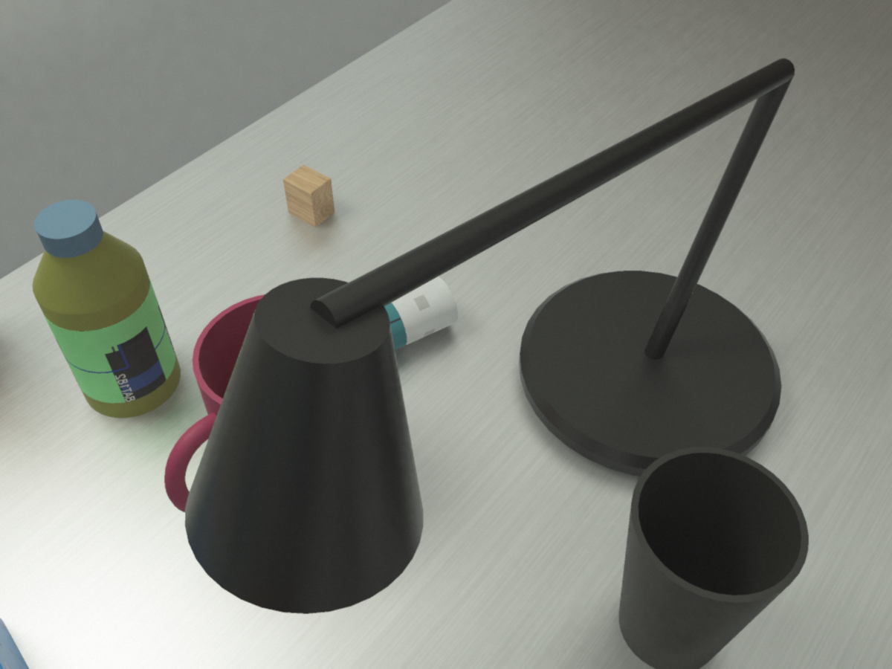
Of the two, the bottle at (103,313) and point (502,283), the farther is point (502,283).
By my estimate, the block at (309,195) is 61.6 cm from the camera.
The camera's distance to the cup at (709,546) comes out to 42.8 cm.
In camera coordinates, point (647,152) has a depth of 35.5 cm.
The depth of point (706,195) is 66.5 cm.
Along the camera's viewing axis, point (707,290) is 57.4 cm out.
Comparing point (852,493) with point (430,234), the object at greater depth is point (430,234).
